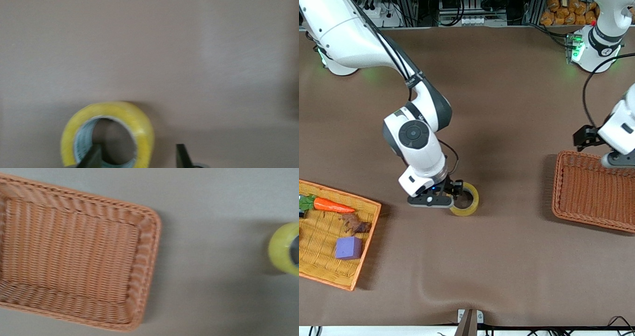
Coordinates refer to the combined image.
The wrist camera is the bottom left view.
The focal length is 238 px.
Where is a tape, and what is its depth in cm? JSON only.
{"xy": [280, 252], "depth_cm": 47.7}
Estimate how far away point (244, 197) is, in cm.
48.9
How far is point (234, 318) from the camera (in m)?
0.541
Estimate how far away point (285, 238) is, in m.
0.464
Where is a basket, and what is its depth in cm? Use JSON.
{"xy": [150, 274], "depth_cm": 44.7}
